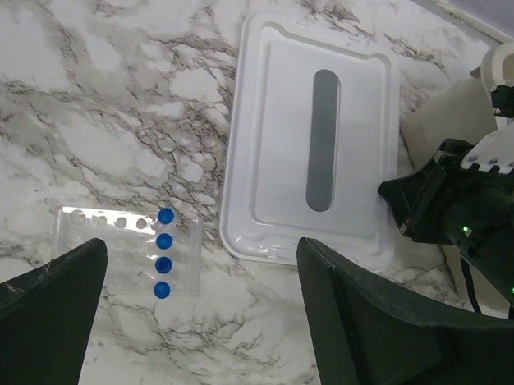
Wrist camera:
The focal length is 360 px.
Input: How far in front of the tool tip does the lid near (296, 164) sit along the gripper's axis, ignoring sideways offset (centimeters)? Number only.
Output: 20.9
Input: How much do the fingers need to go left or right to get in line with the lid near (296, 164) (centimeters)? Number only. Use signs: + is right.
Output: 9.4
